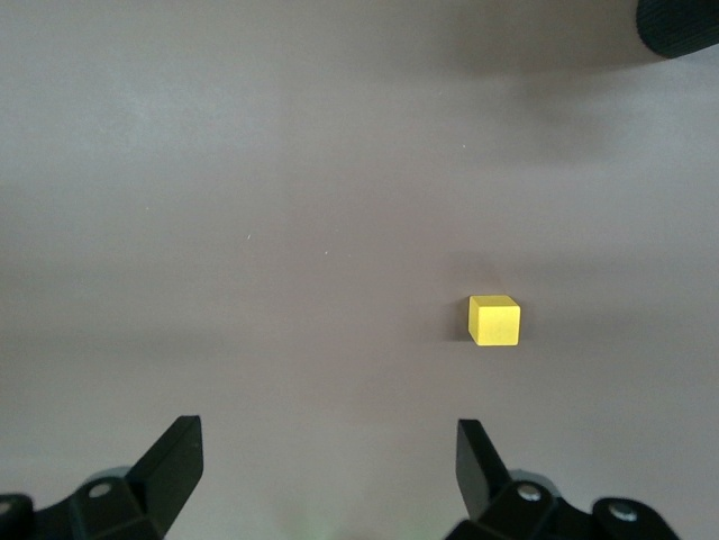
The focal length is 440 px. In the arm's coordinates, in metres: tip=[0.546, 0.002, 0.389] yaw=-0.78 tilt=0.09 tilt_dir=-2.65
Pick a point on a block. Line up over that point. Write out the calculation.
Block: at (492, 314)
Spot straight below the gripper: (358, 255)
Offset right in the picture ≈ 0.158 m
Offset up in the picture ≈ -0.064 m
Picture right, in the arm's axes = (cos(yaw), sin(yaw)) = (cos(-0.78), sin(-0.78)) = (0.711, -0.703)
Picture up, in the arm's axes = (-sin(yaw), cos(yaw)) = (0.703, 0.711)
Move = offset right * picture right + offset up * picture up = 0.158 * (0.711, -0.703) + (-0.064) * (0.703, 0.711) = (0.067, -0.157) m
New position = tip + move = (0.546, 0.002) + (0.067, -0.157) = (0.613, -0.155) m
Distance to move = sqrt(0.067^2 + (-0.157)^2) = 0.171 m
Lined up before moving (within 0.02 m)? 0.171 >= 0.02, so no
